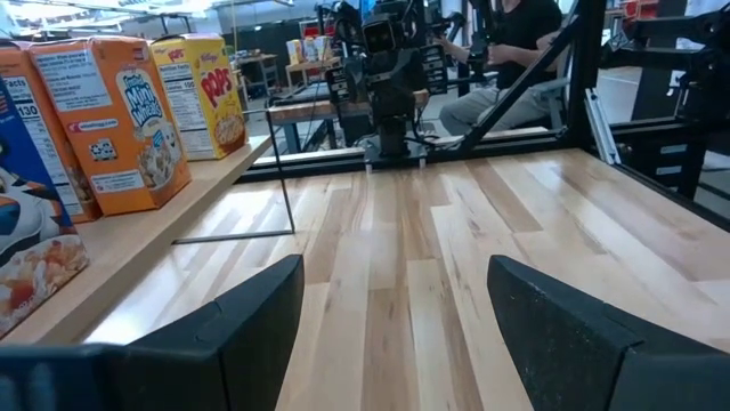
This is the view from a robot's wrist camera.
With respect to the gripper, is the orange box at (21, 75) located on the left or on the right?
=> left
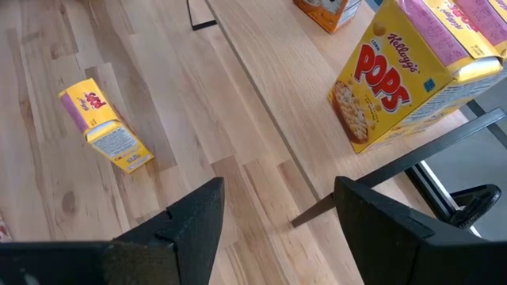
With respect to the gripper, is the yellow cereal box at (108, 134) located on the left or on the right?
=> left
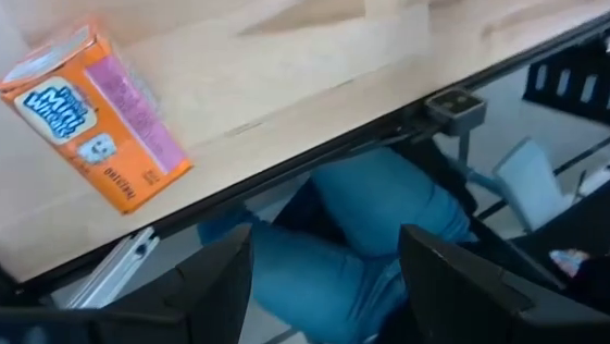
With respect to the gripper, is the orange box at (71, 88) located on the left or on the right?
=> left
